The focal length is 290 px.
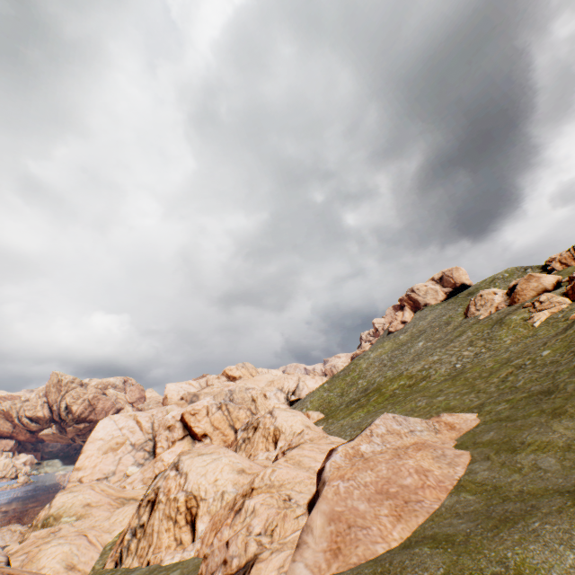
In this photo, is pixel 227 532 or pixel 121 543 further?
pixel 121 543

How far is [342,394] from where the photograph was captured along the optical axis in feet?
240

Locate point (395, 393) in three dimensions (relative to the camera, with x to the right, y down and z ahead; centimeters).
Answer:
(1700, 1672, 4516)

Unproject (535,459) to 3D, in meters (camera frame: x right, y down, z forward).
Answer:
(8.30, 5.75, 9.60)

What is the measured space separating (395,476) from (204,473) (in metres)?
16.4

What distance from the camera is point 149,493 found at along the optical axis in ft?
75.7

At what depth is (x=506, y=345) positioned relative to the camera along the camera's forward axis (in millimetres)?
42469

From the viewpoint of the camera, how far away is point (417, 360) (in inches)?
2477

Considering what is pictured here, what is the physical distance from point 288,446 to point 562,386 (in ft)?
62.2

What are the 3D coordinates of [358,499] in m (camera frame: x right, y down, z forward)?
(2.46, 7.30, 9.91)

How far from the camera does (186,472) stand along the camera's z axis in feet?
72.8

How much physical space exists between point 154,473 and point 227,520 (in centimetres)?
6102

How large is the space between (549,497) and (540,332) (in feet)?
142

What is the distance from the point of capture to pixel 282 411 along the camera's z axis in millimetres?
38250

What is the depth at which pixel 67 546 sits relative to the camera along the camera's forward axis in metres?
22.6

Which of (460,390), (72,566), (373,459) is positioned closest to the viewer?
(373,459)

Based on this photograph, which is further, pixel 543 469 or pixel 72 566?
pixel 72 566

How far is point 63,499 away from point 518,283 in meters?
85.4

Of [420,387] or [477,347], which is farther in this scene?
[477,347]

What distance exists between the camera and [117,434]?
76.7 m

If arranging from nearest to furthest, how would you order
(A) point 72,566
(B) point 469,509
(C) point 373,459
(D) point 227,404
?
(B) point 469,509 → (C) point 373,459 → (A) point 72,566 → (D) point 227,404

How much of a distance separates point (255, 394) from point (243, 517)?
69174 mm

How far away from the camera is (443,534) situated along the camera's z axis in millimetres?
6867
